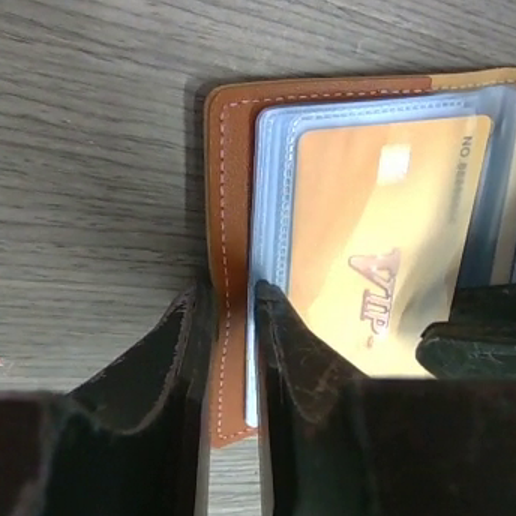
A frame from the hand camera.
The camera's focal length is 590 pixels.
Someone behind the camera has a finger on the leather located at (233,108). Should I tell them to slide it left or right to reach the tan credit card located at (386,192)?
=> right
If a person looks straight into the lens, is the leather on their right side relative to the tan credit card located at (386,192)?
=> yes
